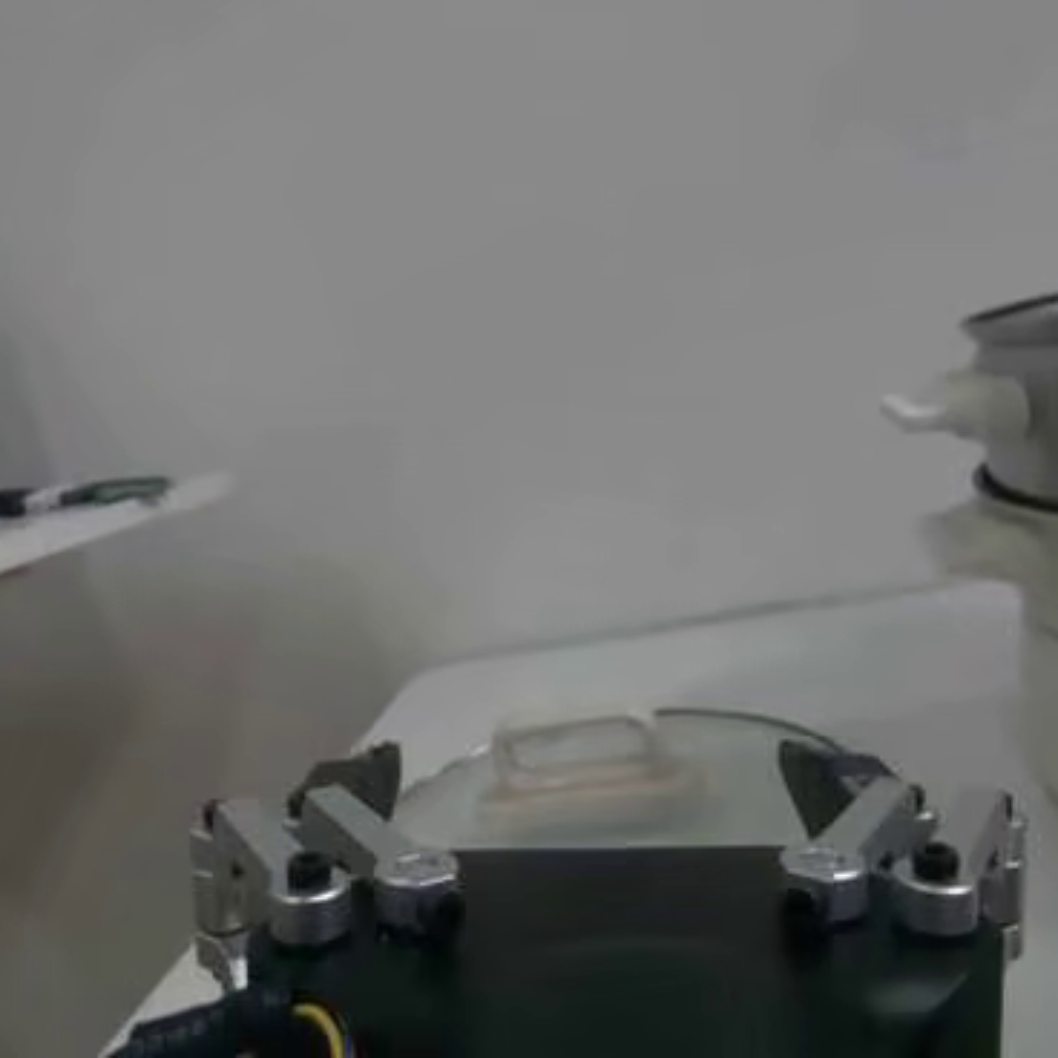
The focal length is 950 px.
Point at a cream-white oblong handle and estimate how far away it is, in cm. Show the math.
Position in the image: (973, 406)
Edges: (905, 394), (1030, 414)
Apparent span = √((1030 − 905)² + (414 − 394)²) = 127 px
True span ≈ 5.1 cm
Depth = focal length × true span ÷ apparent span = 950 × 5.1 ÷ 127 = 38.1 cm
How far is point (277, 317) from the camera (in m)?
0.804
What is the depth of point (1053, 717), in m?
0.402
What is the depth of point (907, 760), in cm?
50.2
